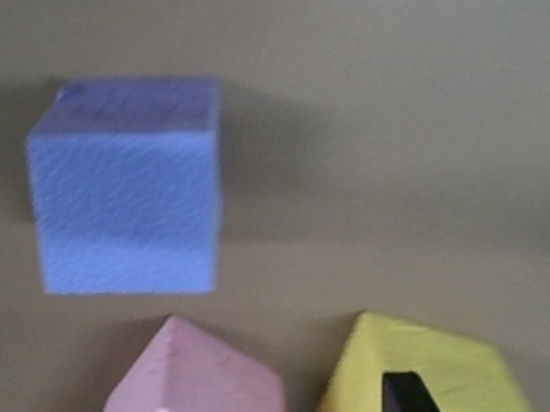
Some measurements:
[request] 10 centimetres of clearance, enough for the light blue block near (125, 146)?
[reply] yes
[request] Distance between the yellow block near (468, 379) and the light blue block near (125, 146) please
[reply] 18.0 centimetres
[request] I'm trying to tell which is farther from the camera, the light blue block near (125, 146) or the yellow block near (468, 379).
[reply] the yellow block
